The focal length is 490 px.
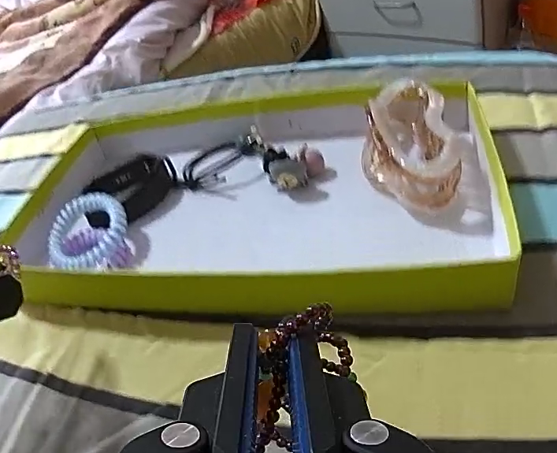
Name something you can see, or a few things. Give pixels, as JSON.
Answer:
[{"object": "dark beaded bracelet", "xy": [279, 374]}]

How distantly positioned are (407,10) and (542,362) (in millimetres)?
942

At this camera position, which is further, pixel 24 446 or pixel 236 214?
pixel 236 214

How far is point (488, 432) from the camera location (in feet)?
0.51

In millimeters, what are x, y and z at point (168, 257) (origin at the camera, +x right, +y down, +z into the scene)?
(-60, 17, 263)

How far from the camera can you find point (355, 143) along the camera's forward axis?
0.30m

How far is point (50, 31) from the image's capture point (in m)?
1.14

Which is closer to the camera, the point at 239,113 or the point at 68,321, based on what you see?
the point at 68,321

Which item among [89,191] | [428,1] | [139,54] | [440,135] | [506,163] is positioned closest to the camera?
[440,135]

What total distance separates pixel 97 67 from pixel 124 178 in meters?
0.49

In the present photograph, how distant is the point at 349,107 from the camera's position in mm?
305

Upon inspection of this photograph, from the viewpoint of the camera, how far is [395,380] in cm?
18.3

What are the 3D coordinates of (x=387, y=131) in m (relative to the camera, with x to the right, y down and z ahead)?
(0.056, -0.049, 0.241)

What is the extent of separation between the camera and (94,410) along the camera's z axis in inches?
7.88

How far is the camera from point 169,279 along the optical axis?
21.2cm

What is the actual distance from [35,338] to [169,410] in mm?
101

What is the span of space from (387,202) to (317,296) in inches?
3.28

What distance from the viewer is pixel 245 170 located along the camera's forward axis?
12.15 inches
